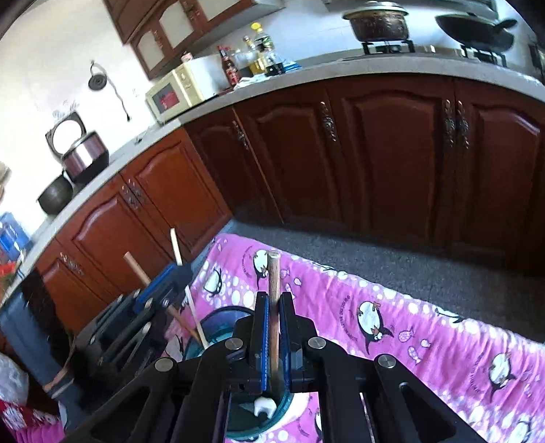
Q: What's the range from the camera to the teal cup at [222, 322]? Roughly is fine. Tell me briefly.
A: Estimated at 20 centimeters.
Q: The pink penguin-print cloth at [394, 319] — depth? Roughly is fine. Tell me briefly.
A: About 21 centimeters from the camera.
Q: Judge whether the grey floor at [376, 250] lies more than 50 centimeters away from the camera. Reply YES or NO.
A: YES
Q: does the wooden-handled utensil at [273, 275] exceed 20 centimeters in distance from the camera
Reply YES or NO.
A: NO
